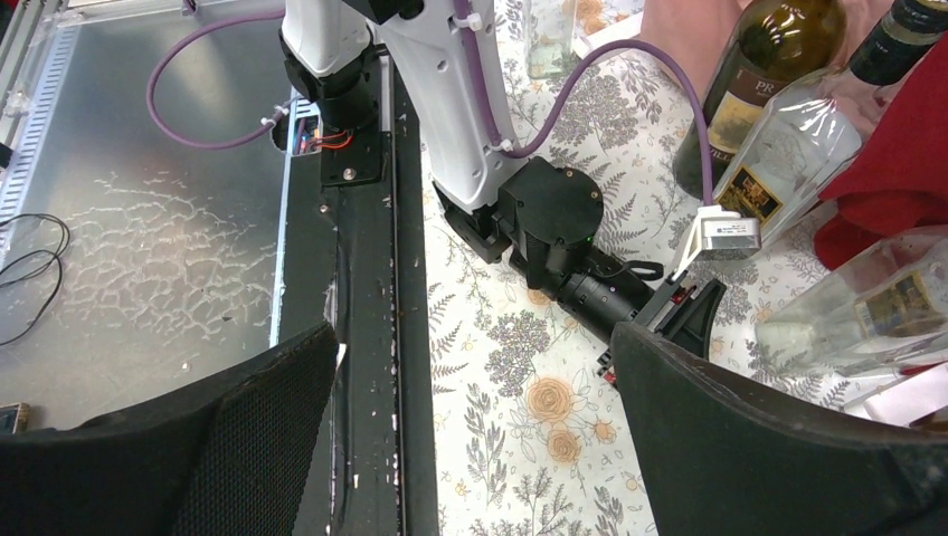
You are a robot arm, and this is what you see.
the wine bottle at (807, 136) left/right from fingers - right: 21.4 centimeters
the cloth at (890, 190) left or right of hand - right
